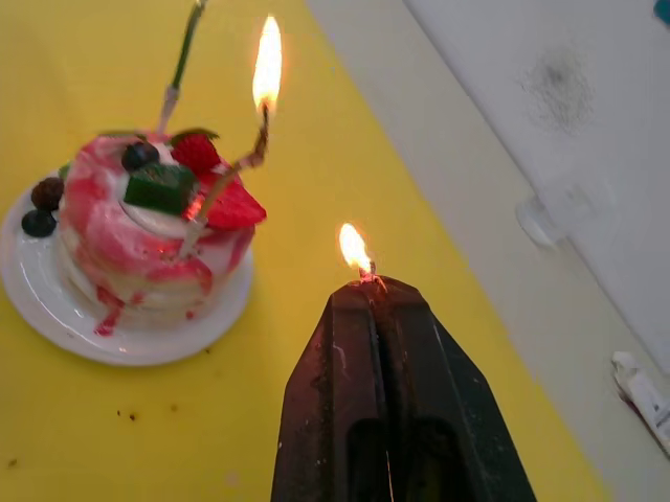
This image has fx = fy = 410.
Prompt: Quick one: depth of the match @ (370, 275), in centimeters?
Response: 9.4

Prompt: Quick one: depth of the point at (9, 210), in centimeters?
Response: 19.4

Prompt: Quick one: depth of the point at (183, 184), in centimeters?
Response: 16.3

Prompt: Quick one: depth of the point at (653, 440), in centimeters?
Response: 44.1

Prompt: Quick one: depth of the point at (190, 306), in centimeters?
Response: 19.4

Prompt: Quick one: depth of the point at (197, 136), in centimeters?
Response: 17.7

